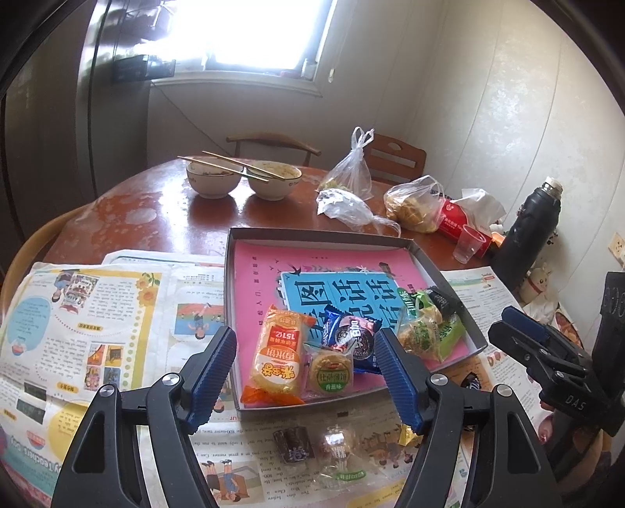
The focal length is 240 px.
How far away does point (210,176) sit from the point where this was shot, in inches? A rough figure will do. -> Estimated at 15 inches.
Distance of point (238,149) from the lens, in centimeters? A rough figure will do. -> 113 centimeters.
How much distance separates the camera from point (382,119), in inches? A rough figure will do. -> Point (382,119) sits about 47 inches away.
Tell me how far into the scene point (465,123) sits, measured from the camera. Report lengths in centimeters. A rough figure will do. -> It's 86 centimeters away.
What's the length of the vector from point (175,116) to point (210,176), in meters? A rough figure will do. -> Around 0.96 meters.
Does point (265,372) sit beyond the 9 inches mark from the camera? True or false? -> false
